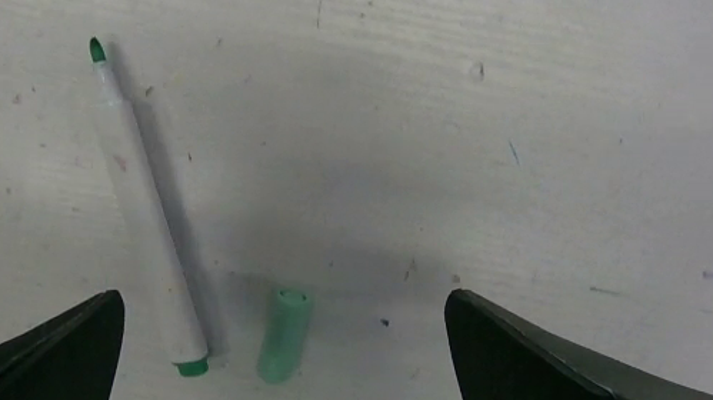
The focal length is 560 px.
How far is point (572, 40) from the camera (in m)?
0.163
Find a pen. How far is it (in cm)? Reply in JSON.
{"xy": [170, 303], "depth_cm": 19.3}
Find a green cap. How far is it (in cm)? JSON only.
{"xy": [196, 367], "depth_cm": 19.8}
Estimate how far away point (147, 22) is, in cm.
17.1
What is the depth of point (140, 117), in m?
0.179
